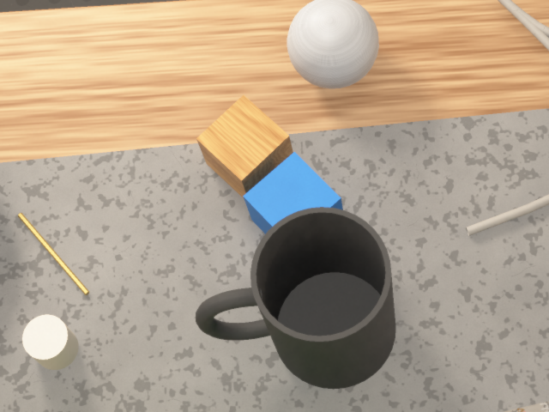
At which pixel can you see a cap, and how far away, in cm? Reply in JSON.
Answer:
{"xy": [50, 342], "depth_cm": 76.3}

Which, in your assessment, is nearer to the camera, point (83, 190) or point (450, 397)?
point (450, 397)

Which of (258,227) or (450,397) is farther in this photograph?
(258,227)

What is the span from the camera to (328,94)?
83.0cm

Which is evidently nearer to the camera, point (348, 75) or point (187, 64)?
point (348, 75)

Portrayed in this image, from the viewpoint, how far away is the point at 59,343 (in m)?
0.762

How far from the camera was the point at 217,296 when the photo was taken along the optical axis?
694 millimetres

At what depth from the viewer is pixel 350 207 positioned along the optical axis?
0.800 metres

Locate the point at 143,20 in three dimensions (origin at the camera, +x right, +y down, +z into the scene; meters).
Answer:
(-0.086, -0.122, 0.864)

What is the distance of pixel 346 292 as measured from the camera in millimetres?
777

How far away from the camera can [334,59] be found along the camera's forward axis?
786 millimetres

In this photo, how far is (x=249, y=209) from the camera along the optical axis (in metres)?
0.784

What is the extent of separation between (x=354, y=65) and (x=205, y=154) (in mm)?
105

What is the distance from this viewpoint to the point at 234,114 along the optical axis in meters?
0.787

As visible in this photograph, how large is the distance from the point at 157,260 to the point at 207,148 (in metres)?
0.077

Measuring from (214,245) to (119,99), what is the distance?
0.395 feet

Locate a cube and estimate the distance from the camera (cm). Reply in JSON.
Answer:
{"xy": [244, 146], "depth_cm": 77.9}

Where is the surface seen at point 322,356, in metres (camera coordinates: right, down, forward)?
(0.025, 0.079, 0.691)

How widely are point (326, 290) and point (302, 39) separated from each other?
0.495ft
